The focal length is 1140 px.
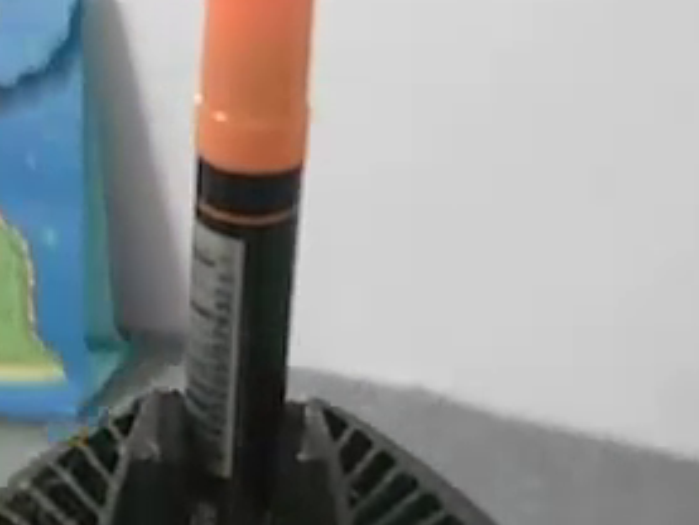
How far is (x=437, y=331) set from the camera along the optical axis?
2.115 ft

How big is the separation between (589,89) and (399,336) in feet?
0.61

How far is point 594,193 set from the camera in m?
0.57

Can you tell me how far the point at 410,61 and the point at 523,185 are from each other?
0.09 m

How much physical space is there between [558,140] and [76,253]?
0.945ft

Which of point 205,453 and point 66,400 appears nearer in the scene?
point 205,453

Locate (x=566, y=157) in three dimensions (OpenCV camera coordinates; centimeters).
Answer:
(10.7, -5.2, 57.1)

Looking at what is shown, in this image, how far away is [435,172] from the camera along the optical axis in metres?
0.60

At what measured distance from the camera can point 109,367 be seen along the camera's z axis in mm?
707

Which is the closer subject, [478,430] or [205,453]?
[205,453]

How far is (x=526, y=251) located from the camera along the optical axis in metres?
0.60

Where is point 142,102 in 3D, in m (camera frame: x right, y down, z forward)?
(-0.124, -0.096, 0.675)

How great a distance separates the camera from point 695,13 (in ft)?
1.70

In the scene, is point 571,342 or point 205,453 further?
point 571,342

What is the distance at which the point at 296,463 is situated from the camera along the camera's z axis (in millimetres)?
119

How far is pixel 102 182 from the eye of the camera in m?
0.68

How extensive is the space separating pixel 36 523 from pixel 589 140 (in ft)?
1.60

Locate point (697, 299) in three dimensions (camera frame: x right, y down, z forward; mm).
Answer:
(169, 17, 573)

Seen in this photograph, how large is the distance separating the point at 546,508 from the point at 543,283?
0.12 metres

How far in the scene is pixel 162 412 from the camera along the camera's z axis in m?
0.12
